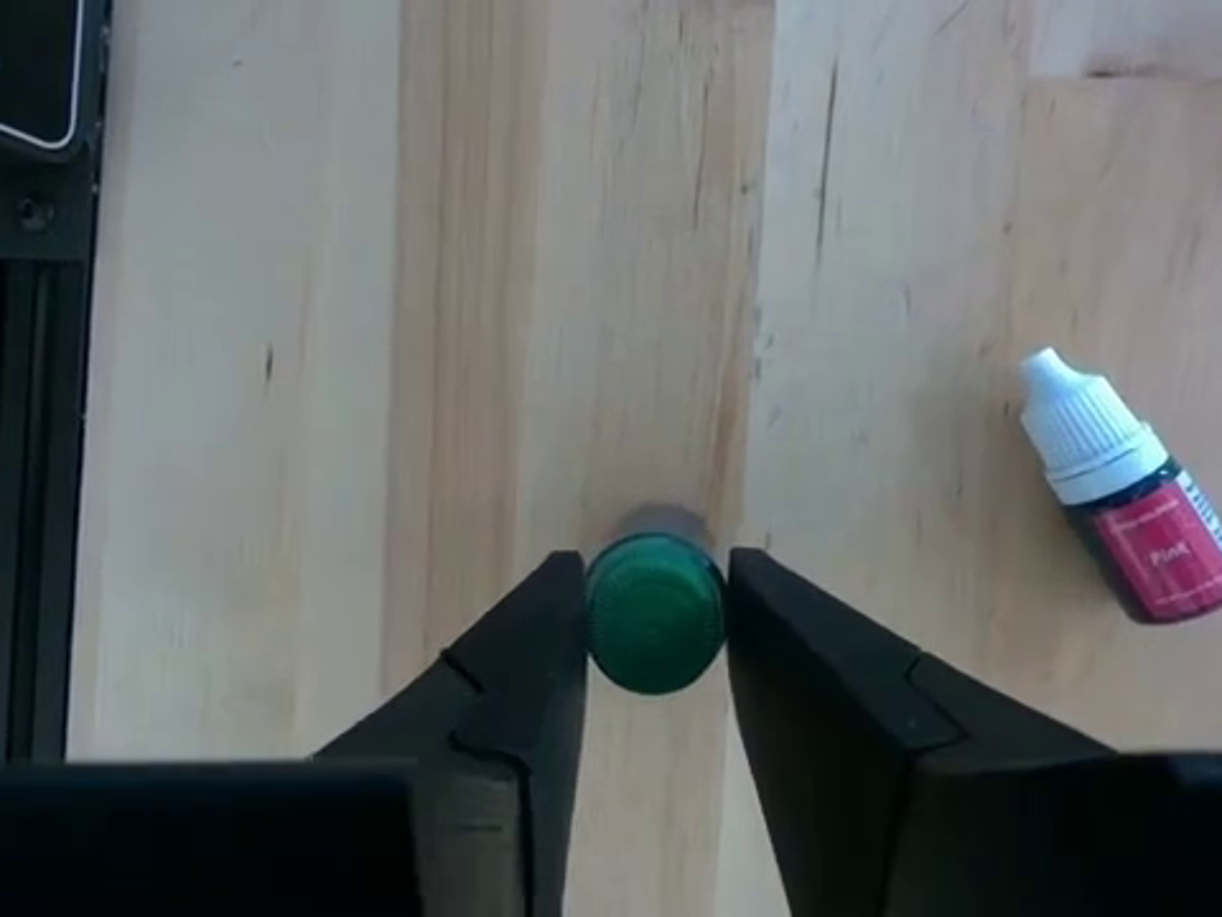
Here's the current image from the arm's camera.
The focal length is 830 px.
> How long is the white cap seen at (x=1098, y=447), as best you can tell? Report lengths in inches.
around 1.0 inches
> Measure longest side of the red-labelled bottle seen at (x=1139, y=510). Report lengths in inches.
around 1.8 inches
> What is the distance between the camera and the white cap seen at (x=1098, y=447)? Report lengths in inches.
around 5.1 inches
